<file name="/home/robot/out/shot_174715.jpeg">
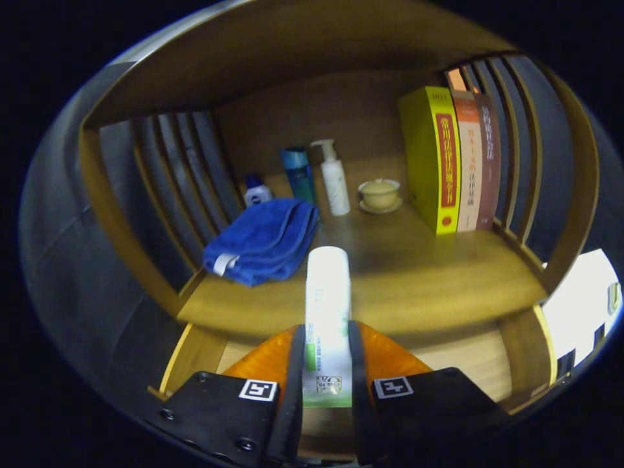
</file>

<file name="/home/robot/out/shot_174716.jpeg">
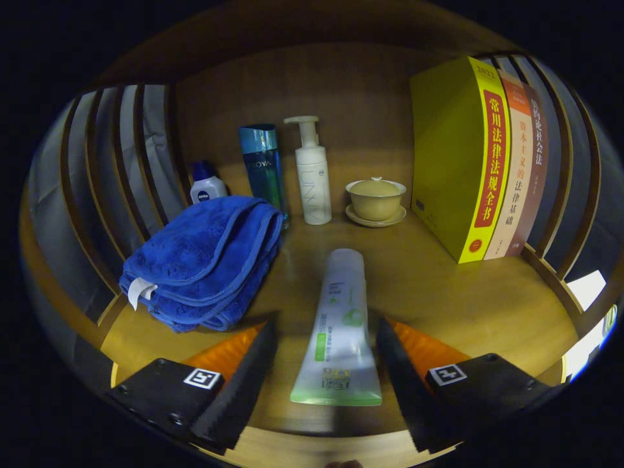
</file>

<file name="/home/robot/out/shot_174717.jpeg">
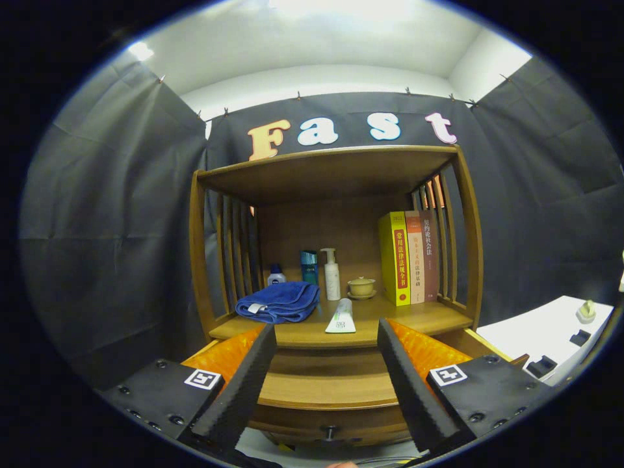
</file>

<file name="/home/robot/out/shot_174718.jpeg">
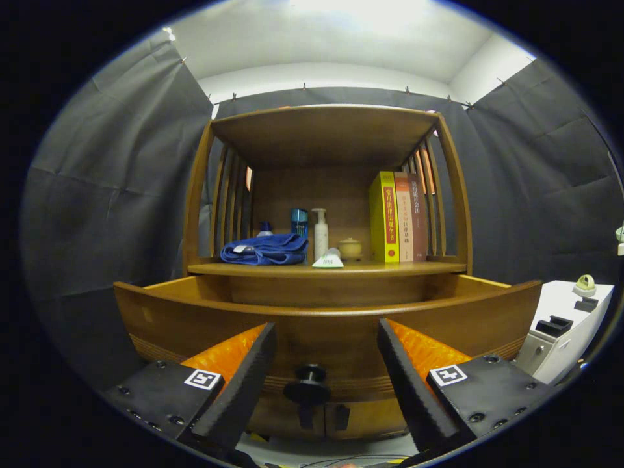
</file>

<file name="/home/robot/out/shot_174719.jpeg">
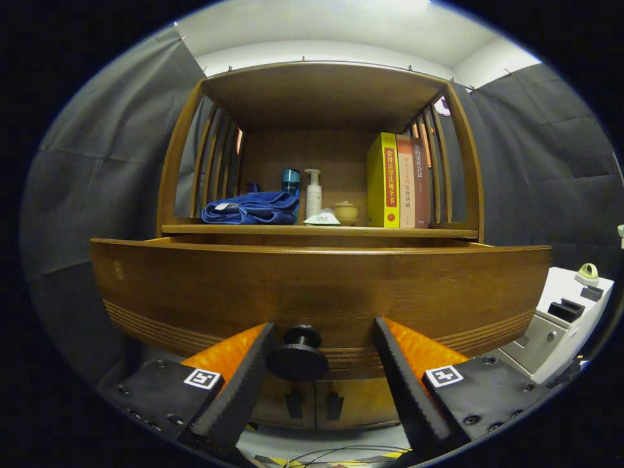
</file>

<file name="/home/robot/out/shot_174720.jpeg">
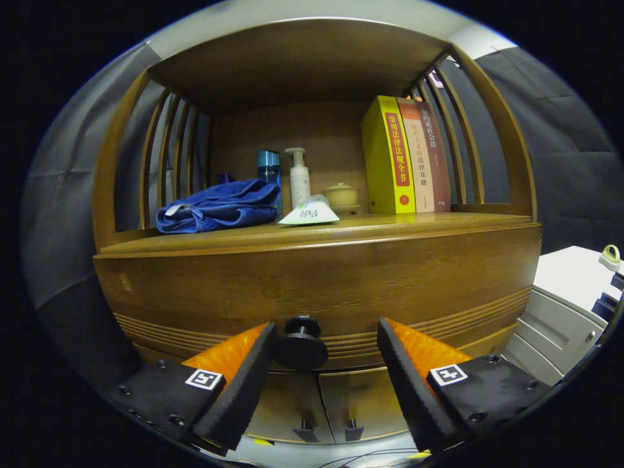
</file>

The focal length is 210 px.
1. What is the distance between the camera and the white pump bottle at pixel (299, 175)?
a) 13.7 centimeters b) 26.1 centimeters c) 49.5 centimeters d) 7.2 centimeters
c)
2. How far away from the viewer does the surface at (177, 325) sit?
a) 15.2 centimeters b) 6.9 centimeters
a)
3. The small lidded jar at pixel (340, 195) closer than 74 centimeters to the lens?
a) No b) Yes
b)
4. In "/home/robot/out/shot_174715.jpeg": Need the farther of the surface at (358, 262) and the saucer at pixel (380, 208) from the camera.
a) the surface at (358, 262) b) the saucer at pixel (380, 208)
b)
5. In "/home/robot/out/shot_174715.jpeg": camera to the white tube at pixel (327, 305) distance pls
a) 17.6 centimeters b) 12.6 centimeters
b)
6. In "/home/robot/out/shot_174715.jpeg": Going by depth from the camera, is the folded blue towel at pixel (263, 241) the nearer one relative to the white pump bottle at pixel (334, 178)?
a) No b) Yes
b)
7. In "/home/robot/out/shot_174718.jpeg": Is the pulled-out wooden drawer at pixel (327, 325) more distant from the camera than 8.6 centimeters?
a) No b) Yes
b)
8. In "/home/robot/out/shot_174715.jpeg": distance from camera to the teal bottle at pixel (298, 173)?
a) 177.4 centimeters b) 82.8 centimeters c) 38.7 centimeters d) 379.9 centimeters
c)
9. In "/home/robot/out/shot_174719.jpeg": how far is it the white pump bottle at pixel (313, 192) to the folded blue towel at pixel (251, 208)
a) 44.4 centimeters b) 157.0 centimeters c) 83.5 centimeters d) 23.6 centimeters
d)
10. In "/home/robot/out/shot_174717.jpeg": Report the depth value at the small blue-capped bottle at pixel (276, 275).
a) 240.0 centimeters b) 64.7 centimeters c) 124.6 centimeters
b)
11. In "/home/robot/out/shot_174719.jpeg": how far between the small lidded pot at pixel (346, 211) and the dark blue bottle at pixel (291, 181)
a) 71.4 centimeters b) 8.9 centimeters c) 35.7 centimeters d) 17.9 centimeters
d)
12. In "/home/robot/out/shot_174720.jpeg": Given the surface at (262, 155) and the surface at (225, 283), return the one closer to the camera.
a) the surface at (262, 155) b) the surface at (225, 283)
b)
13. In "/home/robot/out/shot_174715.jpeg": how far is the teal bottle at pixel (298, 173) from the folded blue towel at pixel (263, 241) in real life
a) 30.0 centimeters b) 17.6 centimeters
b)
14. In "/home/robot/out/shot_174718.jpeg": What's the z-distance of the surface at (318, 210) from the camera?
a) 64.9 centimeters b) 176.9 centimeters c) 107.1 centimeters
a)
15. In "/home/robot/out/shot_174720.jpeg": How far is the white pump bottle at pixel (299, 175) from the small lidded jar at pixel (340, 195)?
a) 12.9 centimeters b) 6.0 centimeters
a)
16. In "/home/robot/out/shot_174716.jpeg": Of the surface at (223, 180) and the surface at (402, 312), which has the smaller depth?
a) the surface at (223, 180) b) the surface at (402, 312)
b)
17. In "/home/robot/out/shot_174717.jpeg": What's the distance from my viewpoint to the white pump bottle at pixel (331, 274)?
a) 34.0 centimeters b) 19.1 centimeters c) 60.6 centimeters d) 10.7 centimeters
c)
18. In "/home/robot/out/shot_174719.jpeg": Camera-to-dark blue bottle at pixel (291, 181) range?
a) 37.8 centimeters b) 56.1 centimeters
b)
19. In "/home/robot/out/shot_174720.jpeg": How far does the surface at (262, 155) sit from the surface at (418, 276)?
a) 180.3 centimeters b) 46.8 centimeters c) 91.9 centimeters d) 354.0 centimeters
b)
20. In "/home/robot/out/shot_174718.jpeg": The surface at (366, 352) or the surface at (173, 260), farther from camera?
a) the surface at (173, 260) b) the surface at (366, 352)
a)
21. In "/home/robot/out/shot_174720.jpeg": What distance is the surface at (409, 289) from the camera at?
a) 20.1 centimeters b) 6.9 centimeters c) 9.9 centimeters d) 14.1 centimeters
d)
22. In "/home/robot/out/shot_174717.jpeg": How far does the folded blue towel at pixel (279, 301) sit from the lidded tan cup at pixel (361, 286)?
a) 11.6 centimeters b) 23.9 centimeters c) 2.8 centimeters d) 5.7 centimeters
b)
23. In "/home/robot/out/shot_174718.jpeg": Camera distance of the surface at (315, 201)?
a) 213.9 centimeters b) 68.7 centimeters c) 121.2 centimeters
b)
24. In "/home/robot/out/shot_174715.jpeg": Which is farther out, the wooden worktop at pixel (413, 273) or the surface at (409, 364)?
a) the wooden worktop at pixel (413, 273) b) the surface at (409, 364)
a)
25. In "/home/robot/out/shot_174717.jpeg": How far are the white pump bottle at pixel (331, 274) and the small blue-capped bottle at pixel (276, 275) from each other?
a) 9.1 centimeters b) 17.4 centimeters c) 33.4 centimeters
b)
